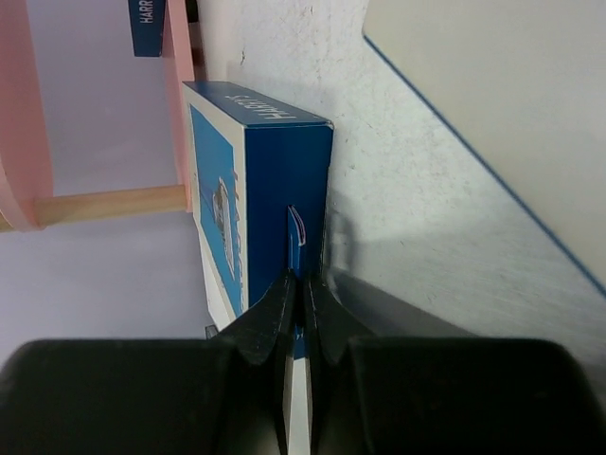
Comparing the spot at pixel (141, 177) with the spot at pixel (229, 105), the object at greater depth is the spot at pixel (141, 177).
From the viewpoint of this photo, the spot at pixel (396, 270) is 11.2cm away.
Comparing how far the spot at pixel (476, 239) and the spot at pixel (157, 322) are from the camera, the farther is the spot at pixel (157, 322).
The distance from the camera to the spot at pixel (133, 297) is 62.9cm.
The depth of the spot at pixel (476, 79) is 7.6cm.
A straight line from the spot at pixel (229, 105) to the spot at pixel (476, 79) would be 11.2cm long.
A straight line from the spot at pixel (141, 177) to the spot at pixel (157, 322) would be 25.1cm long.
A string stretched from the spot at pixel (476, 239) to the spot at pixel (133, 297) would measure 64.6cm.
